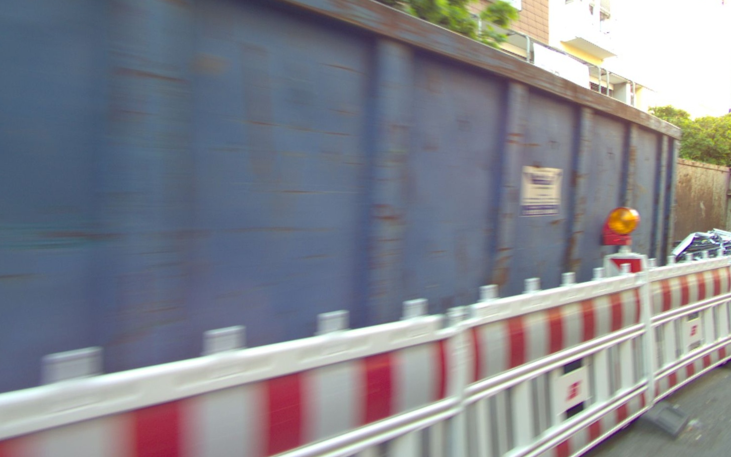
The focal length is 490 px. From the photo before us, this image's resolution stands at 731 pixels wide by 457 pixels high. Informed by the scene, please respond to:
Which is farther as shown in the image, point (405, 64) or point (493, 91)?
point (493, 91)

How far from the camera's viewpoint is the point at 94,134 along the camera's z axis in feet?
4.54

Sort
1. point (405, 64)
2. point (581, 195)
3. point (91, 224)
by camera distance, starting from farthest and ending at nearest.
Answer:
point (581, 195)
point (405, 64)
point (91, 224)

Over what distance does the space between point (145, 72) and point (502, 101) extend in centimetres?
189

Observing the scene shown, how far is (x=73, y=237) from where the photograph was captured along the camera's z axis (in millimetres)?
1332

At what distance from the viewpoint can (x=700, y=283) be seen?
14.3 ft

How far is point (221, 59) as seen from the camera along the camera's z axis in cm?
142

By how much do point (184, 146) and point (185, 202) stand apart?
0.15 metres

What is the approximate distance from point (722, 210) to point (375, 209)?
14.2 metres

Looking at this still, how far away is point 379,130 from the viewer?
74.1 inches

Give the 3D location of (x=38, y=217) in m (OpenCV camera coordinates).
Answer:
(-0.84, -0.03, 1.30)

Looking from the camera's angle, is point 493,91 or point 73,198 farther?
point 493,91

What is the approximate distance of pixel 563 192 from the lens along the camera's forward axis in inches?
131

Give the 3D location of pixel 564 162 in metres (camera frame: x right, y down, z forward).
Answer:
(1.35, -0.43, 3.28)

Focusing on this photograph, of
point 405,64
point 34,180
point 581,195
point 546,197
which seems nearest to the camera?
point 34,180

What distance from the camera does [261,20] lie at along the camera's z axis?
1463 millimetres

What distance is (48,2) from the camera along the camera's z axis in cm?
123

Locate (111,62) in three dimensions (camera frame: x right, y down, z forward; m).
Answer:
(-0.66, -0.42, 1.28)

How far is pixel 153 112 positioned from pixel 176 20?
275mm

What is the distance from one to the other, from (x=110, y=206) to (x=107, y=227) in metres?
0.07

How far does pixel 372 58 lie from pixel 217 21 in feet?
2.07

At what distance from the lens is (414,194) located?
2257 mm
